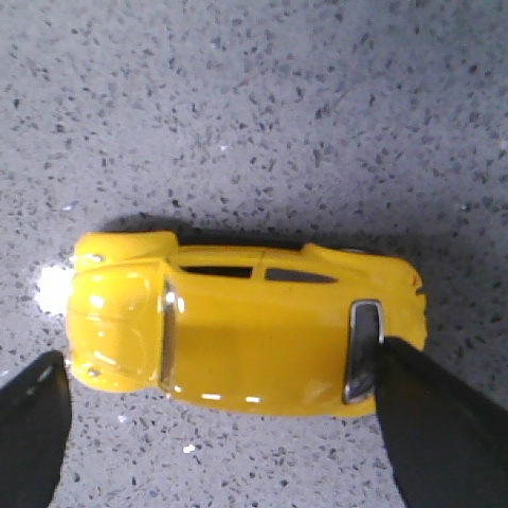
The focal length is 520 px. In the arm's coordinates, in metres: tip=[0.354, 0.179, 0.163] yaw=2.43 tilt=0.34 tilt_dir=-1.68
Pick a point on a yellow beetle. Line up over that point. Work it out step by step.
Yellow beetle: pixel (261, 330)
Going straight down, the gripper lands at: (241, 366)
Offset right in the picture: about 0.006 m
Offset up in the picture: about 0.009 m
Picture right, in the arm's axes = (cos(yaw), sin(yaw)) = (cos(2.43), sin(2.43)) = (-0.757, 0.653)
Picture up, in the arm's axes = (-sin(yaw), cos(yaw)) = (-0.653, -0.757)
Move = offset right * picture right + offset up * picture up = 0.006 * (-0.757, 0.653) + 0.009 * (-0.653, -0.757) = (-0.010, -0.003) m
Goal = tip + move = (0.354, 0.179) + (-0.010, -0.003) = (0.344, 0.176) m
Length of the move = sqrt((-0.010)^2 + (-0.003)^2) = 0.010 m
Lined up before moving (within 0.02 m)? 0.010 < 0.02, so yes
